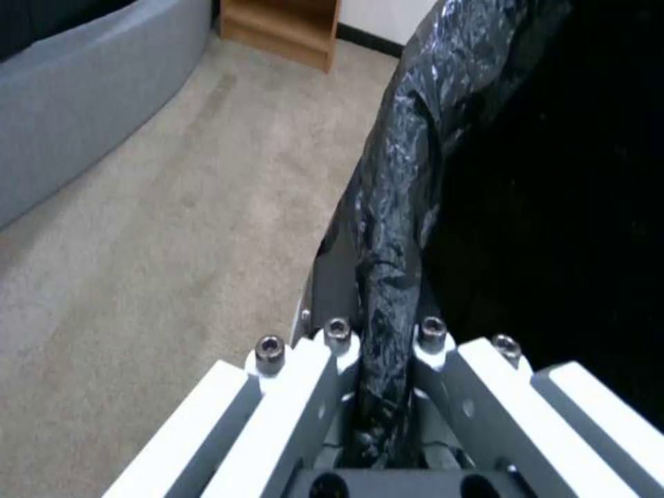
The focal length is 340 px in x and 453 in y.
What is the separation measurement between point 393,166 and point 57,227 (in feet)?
2.26

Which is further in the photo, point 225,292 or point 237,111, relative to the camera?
point 237,111

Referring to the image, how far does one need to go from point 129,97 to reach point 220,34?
1.797ft

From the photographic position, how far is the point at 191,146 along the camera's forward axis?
0.80m

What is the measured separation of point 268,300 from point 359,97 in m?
0.76

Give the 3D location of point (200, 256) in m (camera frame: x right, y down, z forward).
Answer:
(-0.241, 0.012, 0.620)

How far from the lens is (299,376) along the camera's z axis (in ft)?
0.27

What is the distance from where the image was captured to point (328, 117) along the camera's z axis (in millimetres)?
1033

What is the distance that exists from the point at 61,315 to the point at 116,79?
386 mm

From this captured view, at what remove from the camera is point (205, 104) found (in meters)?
0.91

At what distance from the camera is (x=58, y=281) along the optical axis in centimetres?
52.8

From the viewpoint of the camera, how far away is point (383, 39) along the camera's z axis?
1.45 meters

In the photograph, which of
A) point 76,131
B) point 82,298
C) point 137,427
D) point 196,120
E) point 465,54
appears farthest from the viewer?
point 196,120

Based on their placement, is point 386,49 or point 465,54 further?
point 386,49

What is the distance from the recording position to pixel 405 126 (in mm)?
108

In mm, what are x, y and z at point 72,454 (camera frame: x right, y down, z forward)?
(-314, 187, 408)

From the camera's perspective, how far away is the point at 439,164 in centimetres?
11.6

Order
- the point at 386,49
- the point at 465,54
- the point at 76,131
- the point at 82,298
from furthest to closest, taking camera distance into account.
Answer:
the point at 386,49 → the point at 76,131 → the point at 82,298 → the point at 465,54

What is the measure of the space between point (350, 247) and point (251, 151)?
0.78 meters

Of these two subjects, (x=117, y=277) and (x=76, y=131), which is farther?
(x=76, y=131)

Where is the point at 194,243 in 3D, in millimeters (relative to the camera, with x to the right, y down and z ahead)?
(-258, -8, 635)

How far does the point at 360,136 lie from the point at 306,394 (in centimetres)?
97.6

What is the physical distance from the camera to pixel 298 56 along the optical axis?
47.23 inches
